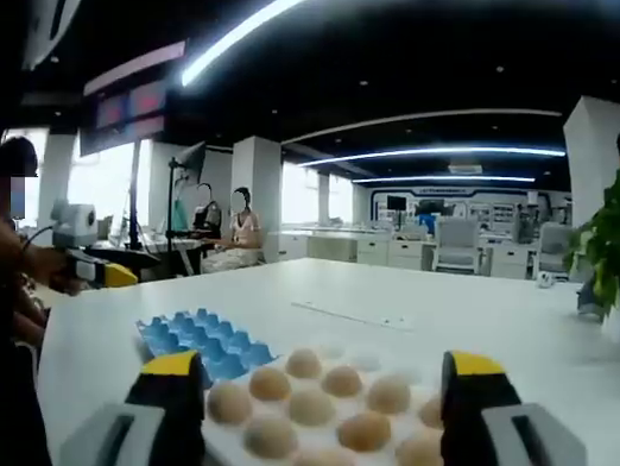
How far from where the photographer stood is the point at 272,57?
2203mm

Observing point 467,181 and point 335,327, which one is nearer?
point 335,327

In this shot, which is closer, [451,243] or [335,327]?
[335,327]

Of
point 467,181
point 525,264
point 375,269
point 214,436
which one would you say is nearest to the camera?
point 214,436

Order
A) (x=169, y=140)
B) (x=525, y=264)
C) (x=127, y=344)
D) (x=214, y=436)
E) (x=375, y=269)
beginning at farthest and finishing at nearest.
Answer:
1. (x=169, y=140)
2. (x=525, y=264)
3. (x=375, y=269)
4. (x=127, y=344)
5. (x=214, y=436)

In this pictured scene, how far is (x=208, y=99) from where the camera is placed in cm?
300.9

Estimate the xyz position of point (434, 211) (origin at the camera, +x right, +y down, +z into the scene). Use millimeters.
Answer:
(2775, -509, 5096)

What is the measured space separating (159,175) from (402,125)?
448.3 centimetres

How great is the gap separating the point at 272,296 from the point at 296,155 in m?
5.583

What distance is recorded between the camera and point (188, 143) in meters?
4.495

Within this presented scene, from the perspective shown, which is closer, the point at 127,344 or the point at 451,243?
the point at 127,344

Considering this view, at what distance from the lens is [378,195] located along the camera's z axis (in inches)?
256.09

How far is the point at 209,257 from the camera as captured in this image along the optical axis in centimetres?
226.6

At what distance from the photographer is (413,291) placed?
67.4cm

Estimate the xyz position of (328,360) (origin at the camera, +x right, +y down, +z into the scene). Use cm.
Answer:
(2.1, 15.4, 27.2)

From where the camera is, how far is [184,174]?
1866 mm

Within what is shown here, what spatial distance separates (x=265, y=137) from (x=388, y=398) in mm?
4969

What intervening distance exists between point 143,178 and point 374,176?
5.471 meters

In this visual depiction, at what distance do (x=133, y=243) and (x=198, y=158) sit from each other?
1166mm

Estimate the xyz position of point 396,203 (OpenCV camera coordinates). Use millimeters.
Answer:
(2026, -696, 5620)

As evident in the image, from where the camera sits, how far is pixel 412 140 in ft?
14.542

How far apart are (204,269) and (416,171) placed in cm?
575.9

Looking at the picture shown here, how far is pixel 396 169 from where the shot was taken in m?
6.217
